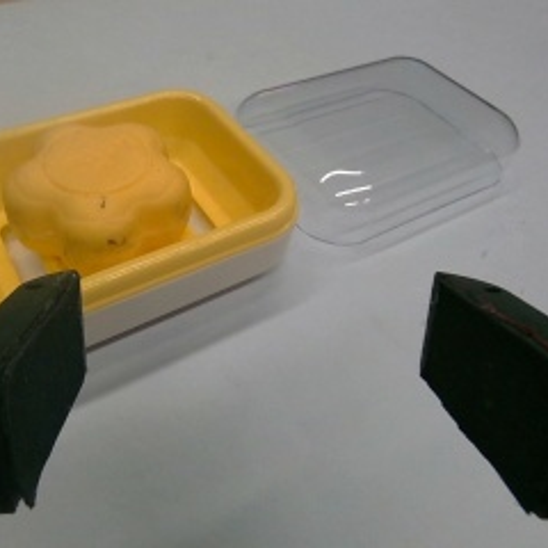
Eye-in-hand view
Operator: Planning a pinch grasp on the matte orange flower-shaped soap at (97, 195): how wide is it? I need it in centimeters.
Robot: 6.1
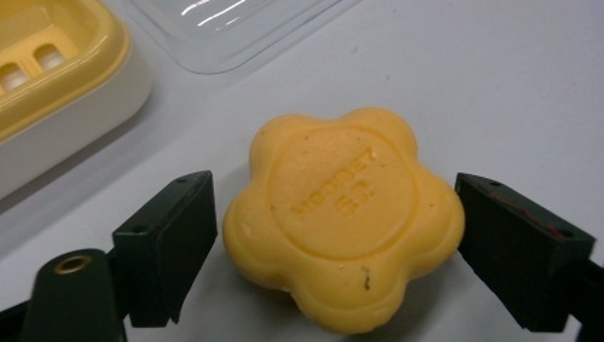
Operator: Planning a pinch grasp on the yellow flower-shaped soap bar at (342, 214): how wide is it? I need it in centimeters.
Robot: 5.8
